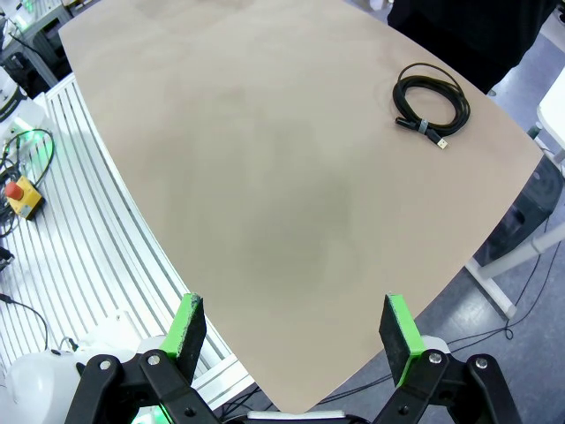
Tell which is farther away: the spot at pixel <499, 318> or the table at <266, 195>.
spot at pixel <499, 318>

Which is nearer in depth, the spot at pixel <336, 82> or the spot at pixel <432, 305>?
spot at pixel <336, 82>

Range to the spot at pixel <368, 223> (centimetres)?
41.0

Along the viewing direction, how far away is the spot at pixel <98, 327> (centimetres)?
50.8

Estimate how far from the lens the spot at pixel <43, 314> is. (Unit: centimetres)
53.3

Is distance camera to the spot at pixel <324, 384> smaller than 20cm? Reply YES or NO.
NO.

Compute the norm of the vector from the spot at pixel <324, 384> to the table at <266, 195>. (Unit: centimetres)
25.6

